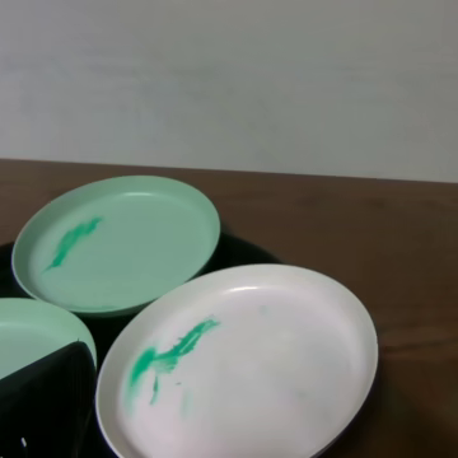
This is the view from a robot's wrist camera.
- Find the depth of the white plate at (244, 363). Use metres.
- Close to 0.293 meters.
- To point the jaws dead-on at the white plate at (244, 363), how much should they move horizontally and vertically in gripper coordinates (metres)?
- Shift 0.034 meters to the left and 0.138 meters down.
